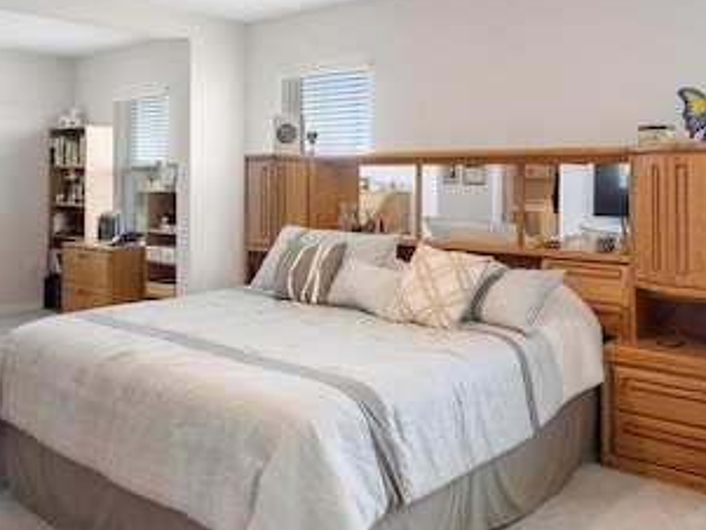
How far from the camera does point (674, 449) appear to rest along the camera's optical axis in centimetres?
321

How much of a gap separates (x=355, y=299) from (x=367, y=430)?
146cm

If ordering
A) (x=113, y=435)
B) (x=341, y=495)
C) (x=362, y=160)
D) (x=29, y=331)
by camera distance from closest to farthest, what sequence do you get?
1. (x=341, y=495)
2. (x=113, y=435)
3. (x=29, y=331)
4. (x=362, y=160)

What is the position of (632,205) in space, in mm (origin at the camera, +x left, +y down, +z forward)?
(-1331, -288, 3275)

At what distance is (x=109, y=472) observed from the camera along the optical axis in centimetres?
260

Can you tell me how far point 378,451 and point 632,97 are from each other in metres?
2.42

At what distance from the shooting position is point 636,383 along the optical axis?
329cm

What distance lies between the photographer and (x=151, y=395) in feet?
8.24

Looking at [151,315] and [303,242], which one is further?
[303,242]

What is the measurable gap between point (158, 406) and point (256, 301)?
1.47 metres

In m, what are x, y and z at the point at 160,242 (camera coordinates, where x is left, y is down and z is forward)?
(1.63, -0.22, 6.32)

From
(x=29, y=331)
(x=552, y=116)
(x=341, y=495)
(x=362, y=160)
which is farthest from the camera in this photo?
(x=362, y=160)

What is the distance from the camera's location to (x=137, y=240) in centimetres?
666

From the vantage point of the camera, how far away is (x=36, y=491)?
121 inches

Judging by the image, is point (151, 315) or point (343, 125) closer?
point (151, 315)

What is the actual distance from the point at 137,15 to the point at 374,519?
4.01 m

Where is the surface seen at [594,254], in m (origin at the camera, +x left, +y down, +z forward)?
(-1.22, -0.06, 3.51)

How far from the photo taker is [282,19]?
5358 millimetres

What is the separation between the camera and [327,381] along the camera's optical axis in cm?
241

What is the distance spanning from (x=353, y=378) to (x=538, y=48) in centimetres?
246

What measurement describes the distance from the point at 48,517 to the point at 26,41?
5.08m

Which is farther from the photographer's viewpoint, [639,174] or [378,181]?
[378,181]

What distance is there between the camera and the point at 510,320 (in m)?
3.14
